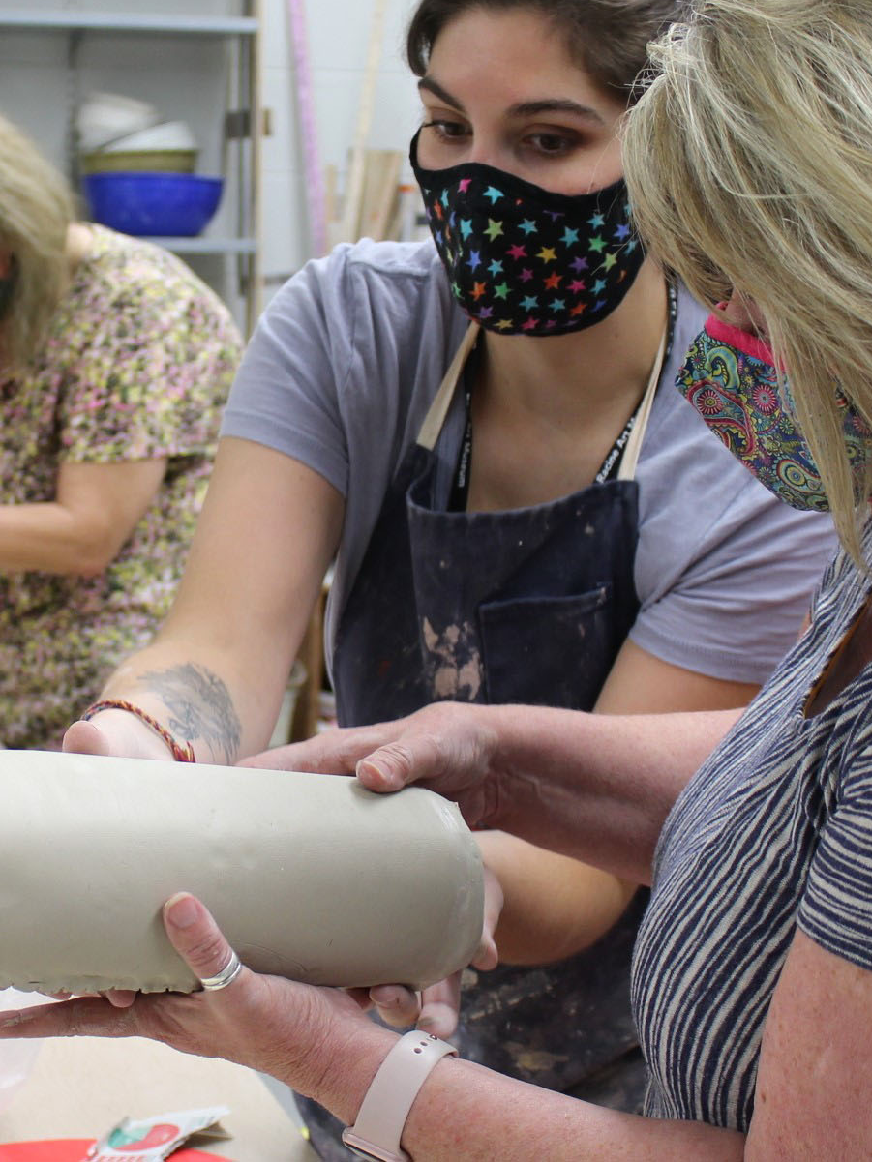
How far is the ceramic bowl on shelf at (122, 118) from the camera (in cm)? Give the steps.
Edge pixels: (78, 145), (156, 110)
True span ≈ 22.3 cm
Span in pixels = sqrt((156 - 78)^2 + (145 - 110)^2) = 85 px
Focal length ≈ 1430 px
Distance = focal length * true span / span in pixels = 1430 * 22.3 / 85 = 375.2 cm
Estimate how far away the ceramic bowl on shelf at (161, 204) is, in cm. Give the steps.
Edge pixels: (85, 198), (220, 198)
True span ≈ 34.5 cm
Span in pixels = 220 - 85 = 135 px
Distance = focal length * true span / span in pixels = 1430 * 34.5 / 135 = 365.4 cm
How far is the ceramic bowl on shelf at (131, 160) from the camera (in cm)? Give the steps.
Edge pixels: (80, 162), (196, 160)
True span ≈ 29.9 cm
Span in pixels = sqrt((196 - 80)^2 + (162 - 160)^2) = 116 px
Distance = focal length * true span / span in pixels = 1430 * 29.9 / 116 = 368.6 cm
